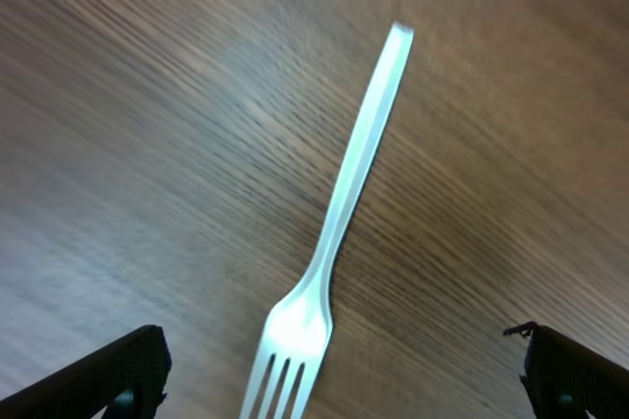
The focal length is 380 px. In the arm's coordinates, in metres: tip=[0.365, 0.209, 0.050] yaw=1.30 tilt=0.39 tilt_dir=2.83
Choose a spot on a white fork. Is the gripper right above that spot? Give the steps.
White fork: pixel (297, 329)
Where the gripper would land: (344, 281)
Gap right in the picture ≈ -0.019 m
Gap up in the picture ≈ -0.020 m
Picture right, in the arm's axes = (cos(yaw), sin(yaw)) = (cos(1.30), sin(1.30)) = (0.267, 0.964)
Picture up, in the arm's axes = (-sin(yaw), cos(yaw)) = (-0.964, 0.267)
Move = gap right × picture right + gap up × picture up = -0.019 × (0.267, 0.964) + (-0.020) × (-0.964, 0.267) = (0.014, -0.024) m
Goal = tip + move = (0.365, 0.209) + (0.014, -0.024) = (0.379, 0.185) m
Distance to move = √(0.014² + (-0.024)²) = 0.028 m
Lined up (within 0.02 m)? 0.028 ≥ 0.02, so no
